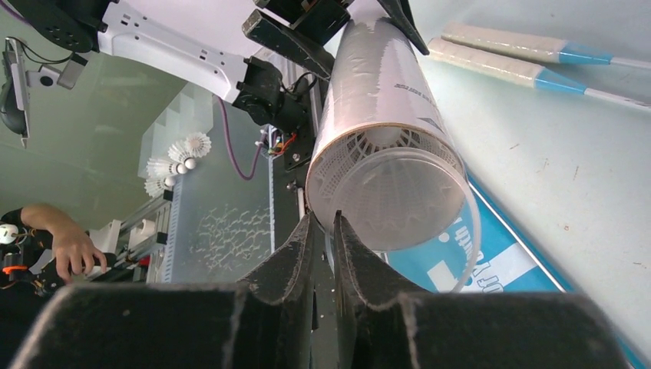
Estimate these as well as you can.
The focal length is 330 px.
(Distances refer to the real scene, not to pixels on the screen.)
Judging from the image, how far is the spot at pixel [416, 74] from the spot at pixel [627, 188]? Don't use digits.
Twenty-six centimetres
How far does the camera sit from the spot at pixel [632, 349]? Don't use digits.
Twenty-seven centimetres
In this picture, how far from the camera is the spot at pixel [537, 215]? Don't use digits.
Thirty-four centimetres
